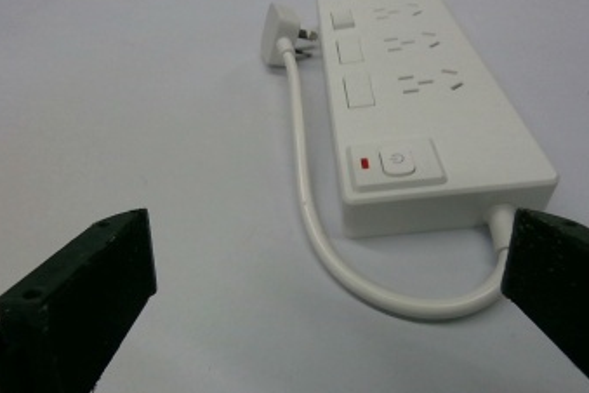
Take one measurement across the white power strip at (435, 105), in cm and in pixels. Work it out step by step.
Physical span: about 8.5 cm
Opposite edges: (333, 119), (505, 96)
Span in the image = sqrt((505 - 333)^2 + (119 - 96)^2) = 174 px
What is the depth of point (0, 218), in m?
0.214
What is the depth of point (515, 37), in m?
0.262
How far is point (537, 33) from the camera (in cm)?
26.1
